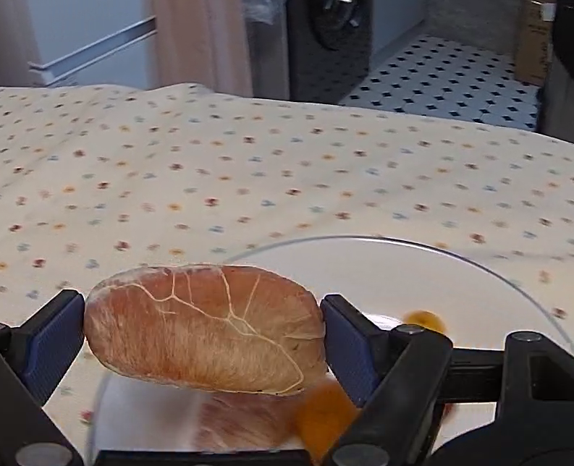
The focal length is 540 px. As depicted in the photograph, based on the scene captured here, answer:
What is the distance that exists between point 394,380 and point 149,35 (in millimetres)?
1212

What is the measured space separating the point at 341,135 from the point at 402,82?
185.4 centimetres

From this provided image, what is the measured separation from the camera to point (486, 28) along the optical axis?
2398mm

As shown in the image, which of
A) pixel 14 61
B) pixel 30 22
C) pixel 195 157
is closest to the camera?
pixel 195 157

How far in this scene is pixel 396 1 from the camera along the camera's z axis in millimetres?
2201

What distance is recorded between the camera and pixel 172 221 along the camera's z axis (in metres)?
0.35

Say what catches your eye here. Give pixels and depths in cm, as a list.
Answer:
- peeled citrus segment (207, 328): 13.1 cm
- white plate (478, 274): 25.4 cm

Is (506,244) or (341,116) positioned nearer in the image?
(506,244)

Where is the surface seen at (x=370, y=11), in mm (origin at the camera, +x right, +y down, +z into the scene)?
(354, -864, 2002)

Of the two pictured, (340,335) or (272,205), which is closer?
(340,335)

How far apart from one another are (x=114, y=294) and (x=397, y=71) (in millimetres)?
2274

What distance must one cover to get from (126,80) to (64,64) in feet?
0.60

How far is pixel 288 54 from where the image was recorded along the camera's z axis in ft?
5.34

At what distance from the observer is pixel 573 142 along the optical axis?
1029 millimetres

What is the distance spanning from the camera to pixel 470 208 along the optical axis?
0.35 meters

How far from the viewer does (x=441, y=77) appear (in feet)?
7.18

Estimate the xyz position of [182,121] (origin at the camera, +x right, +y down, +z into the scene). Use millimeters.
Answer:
(-86, -93, 438)

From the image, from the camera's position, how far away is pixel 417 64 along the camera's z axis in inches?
90.26
